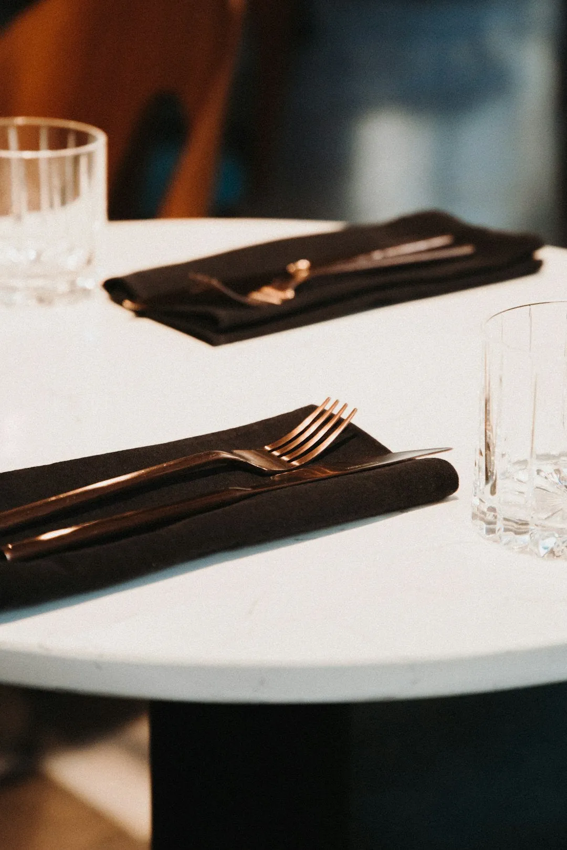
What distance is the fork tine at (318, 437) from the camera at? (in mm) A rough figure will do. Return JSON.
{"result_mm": 722}
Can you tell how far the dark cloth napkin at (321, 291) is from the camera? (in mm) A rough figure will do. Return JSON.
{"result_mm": 885}
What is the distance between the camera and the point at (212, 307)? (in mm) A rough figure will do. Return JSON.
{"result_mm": 866}
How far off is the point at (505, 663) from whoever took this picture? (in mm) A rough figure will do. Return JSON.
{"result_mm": 620}
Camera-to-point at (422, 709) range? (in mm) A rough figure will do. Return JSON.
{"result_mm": 762}
